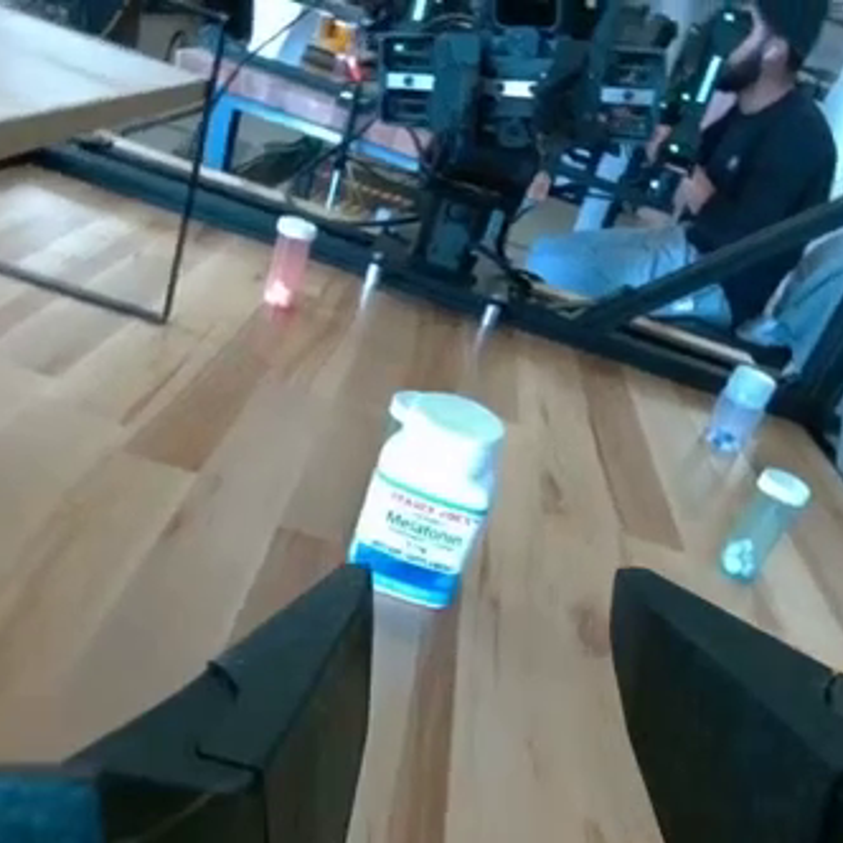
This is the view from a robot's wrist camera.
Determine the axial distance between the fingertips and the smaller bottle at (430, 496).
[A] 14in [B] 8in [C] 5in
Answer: [B]
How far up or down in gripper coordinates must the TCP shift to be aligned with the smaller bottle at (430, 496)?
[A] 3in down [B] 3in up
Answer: [A]
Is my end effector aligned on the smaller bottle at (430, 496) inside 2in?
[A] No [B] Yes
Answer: [A]
